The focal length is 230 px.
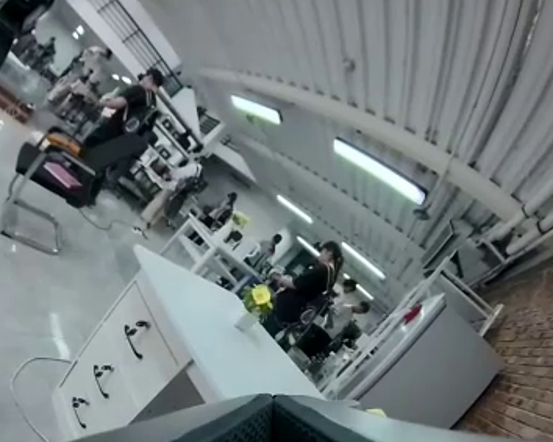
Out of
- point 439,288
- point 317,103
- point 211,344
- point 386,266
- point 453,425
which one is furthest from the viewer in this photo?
point 386,266

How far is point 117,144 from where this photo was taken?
152.6 cm

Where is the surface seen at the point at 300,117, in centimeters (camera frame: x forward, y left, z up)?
(370.1, -37.4, 161.6)

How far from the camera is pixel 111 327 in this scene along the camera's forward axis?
57.3 cm

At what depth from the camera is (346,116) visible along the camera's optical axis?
2733mm

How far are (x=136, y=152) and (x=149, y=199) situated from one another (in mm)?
2999

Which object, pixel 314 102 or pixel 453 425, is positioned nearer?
pixel 453 425

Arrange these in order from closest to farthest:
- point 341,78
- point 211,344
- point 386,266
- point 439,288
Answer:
point 211,344 < point 439,288 < point 341,78 < point 386,266

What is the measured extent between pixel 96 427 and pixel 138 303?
420 mm

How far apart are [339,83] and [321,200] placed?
2.839 metres

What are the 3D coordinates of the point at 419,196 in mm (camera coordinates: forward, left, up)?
(2328, -1483, 312)

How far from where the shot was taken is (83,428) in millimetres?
425

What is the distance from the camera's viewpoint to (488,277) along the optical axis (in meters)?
2.129

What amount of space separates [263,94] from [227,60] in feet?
3.001

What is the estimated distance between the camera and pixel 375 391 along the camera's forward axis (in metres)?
1.003

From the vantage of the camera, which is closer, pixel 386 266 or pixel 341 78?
pixel 341 78

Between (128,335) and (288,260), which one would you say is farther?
(288,260)

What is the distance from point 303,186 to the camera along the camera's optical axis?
530.0 centimetres

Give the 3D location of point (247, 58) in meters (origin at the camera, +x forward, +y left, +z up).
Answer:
(3.451, 0.415, 2.519)

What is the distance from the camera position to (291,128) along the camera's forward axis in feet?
13.543

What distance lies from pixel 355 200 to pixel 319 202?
1026 millimetres

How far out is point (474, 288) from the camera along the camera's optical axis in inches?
92.89

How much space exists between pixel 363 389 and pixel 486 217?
2465 millimetres
